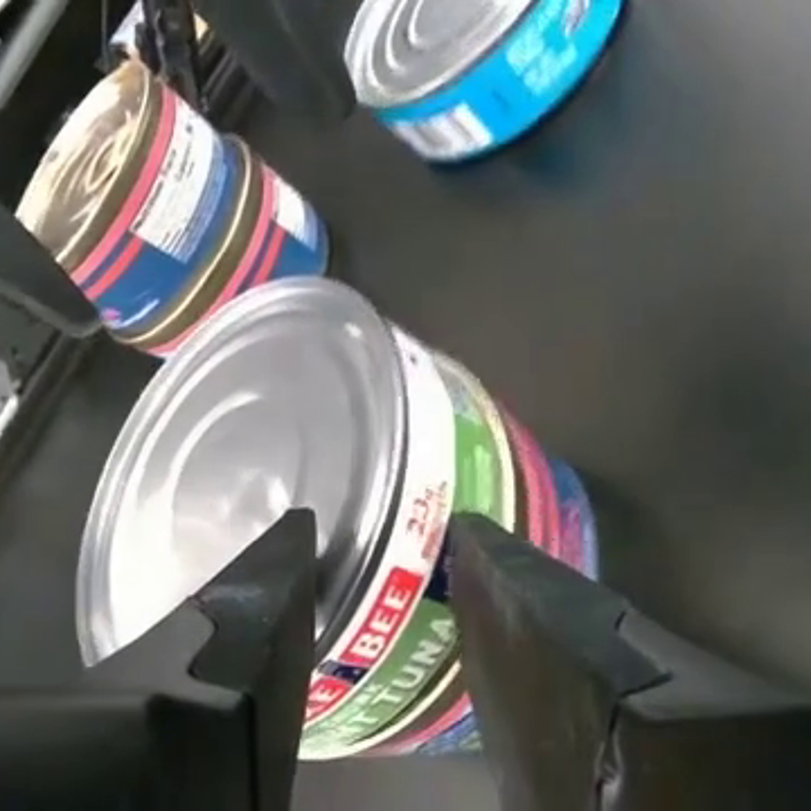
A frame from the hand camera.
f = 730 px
- The silvery lid at pixel (271, 487) — left of the gripper or not?
(a) No
(b) Yes
- b
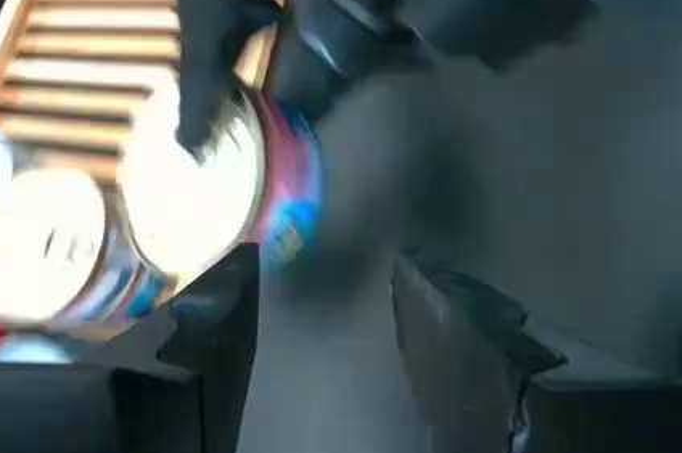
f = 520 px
- The lid at pixel (190, 183) — left of the gripper or not?
(a) No
(b) Yes
- b
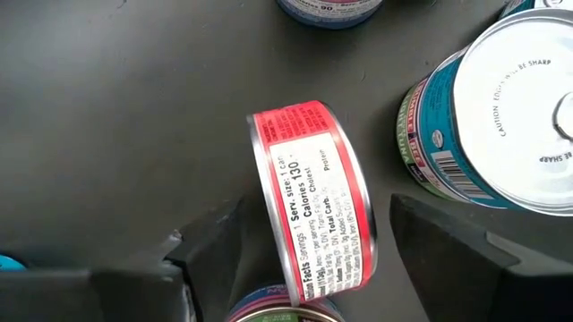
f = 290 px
- The white lid — left of the gripper or not?
(a) No
(b) Yes
- a
